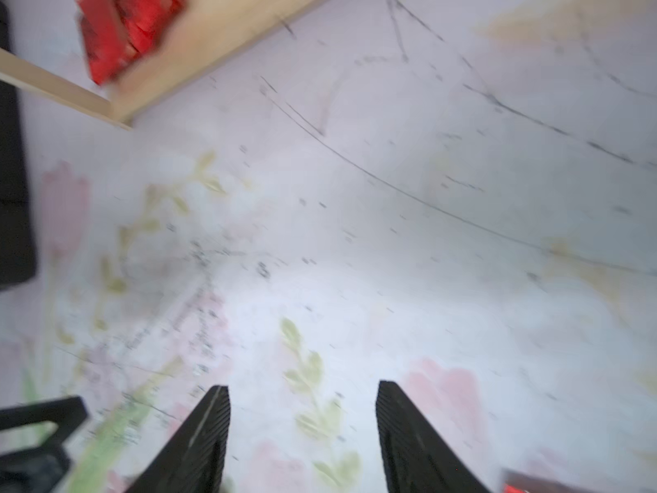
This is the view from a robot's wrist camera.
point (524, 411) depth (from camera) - 17.4 cm
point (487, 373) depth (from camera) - 17.9 cm
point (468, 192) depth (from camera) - 18.3 cm
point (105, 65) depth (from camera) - 22.6 cm
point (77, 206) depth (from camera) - 30.1 cm
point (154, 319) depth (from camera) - 26.1 cm
